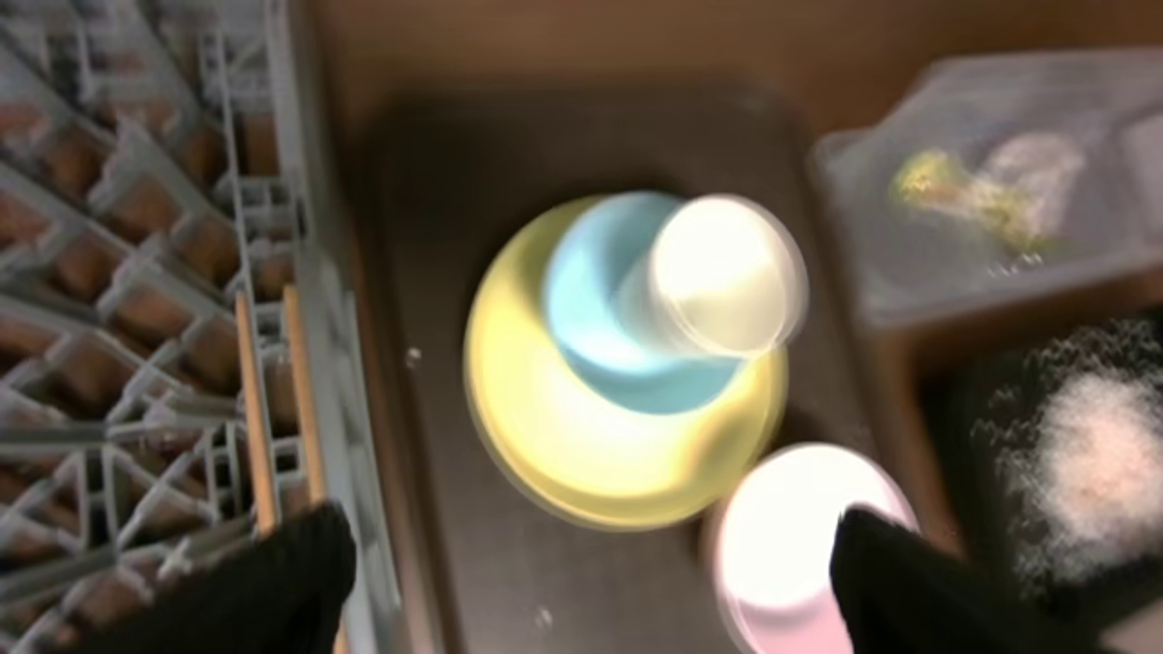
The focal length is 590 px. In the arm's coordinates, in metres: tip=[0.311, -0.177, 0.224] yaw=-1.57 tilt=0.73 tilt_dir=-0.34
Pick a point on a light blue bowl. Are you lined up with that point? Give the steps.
Light blue bowl: at (656, 382)
Where the gripper would land, going straight down: (455, 485)
Error right in the picture ≈ 0.108 m
Error up in the picture ≈ 0.059 m
Picture right, in the arm's axes = (cos(yaw), sin(yaw)) = (cos(-1.57), sin(-1.57)) = (0.001, -1.000)
Picture up, in the arm's axes = (-sin(yaw), cos(yaw)) = (1.000, 0.001)
Move = error right × picture right + error up × picture up = 0.108 × (0.001, -1.000) + 0.059 × (1.000, 0.001) = (0.059, -0.108) m
Goal = tip + move = (0.311, -0.177) + (0.059, -0.108) = (0.370, -0.285) m
Length of the move = √(0.059² + (-0.108)²) = 0.123 m
Lined up (within 0.02 m)? 0.123 ≥ 0.02, so no
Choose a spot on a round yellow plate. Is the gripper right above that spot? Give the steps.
Round yellow plate: at (624, 469)
Where the gripper would land, going straight down: (455, 485)
Error right in the picture ≈ 0.094 m
Error up in the picture ≈ 0.009 m
Picture right, in the arm's axes = (cos(yaw), sin(yaw)) = (cos(-1.57), sin(-1.57)) = (0.001, -1.000)
Picture up, in the arm's axes = (-sin(yaw), cos(yaw)) = (1.000, 0.001)
Move = error right × picture right + error up × picture up = 0.094 × (0.001, -1.000) + 0.009 × (1.000, 0.001) = (0.009, -0.094) m
Goal = tip + move = (0.311, -0.177) + (0.009, -0.094) = (0.320, -0.271) m
Length of the move = √(0.009² + (-0.094)²) = 0.094 m
Lined up (within 0.02 m)? 0.094 ≥ 0.02, so no
